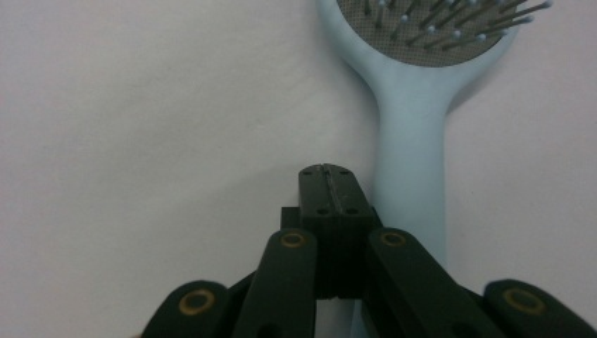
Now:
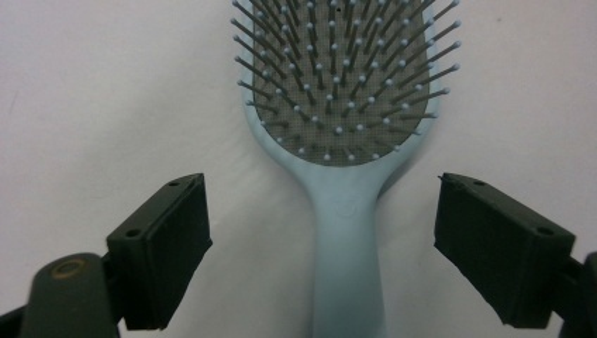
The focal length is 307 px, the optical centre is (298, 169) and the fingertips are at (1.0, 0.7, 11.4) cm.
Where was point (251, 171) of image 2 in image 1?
[308, 79]
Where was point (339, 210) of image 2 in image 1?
[415, 110]
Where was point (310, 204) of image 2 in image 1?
[377, 112]
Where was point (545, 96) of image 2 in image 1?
out of view
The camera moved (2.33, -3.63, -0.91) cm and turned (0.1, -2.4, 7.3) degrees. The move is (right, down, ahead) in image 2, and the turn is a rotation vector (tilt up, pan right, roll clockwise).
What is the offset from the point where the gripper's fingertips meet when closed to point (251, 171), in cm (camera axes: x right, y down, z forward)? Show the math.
Same point in image 1: (308, 79)
Lens distortion: small
With the camera's turn undone = (308, 79) rotated by (-0.1, 2.4, -7.3) degrees = (309, 78)
Parallax in y = 78 − 171 = -93 px
Pixels from centre = 78 − 169 = -91 px
Depth = (focal length × move down − pixels from centre × move ahead) / parallax = (307 × (-3.63) − (-91) × (-0.91)) / (-93) = (-1114.41 − 82.81) / (-93) = -1197.22 / (-93) = 12.9 cm
Right of the camera = (x − centre x) × depth / focal length = (251 − 298) × 12.9 / 307 = -2.0 cm
Down from the camera = (y − centre y) × depth / focal length = (171 − 169) × 12.9 / 307 = 0.1 cm
Offset = (right, down, depth) − fingertips = (-2.0, 0.1, 12.9) − (1.0, 0.7, 11.4) = (-3.0, -0.6, 1.5) cm
Between the fingers? no
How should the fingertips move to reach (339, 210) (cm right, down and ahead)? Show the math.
Same point in image 1: (415, 110)
Lens distortion: small
With the camera's turn undone = (415, 110) rotated by (-0.1, 2.4, -7.3) degrees = (421, 94)
Parallax in y = 94 − 210 = -116 px
Pixels from centre = 94 − 169 = -75 px
Depth = (focal length × move down − pixels from centre × move ahead) / parallax = (307 × (-3.63) − (-75) × (-0.91)) / (-116) = (-1114.41 − 68.25) / (-116) = -1182.66 / (-116) = 10.2 cm
Right of the camera = (x − centre x) × depth / focal length = (339 − 298) × 10.2 / 307 = 1.4 cm
Down from the camera = (y − centre y) × depth / focal length = (210 − 169) × 10.2 / 307 = 1.4 cm
Offset = (right, down, depth) − fingertips = (1.4, 1.4, 10.2) − (1.0, 0.7, 11.4) = (0.4, 0.7, -1.2) cm
Between the fingers? yes
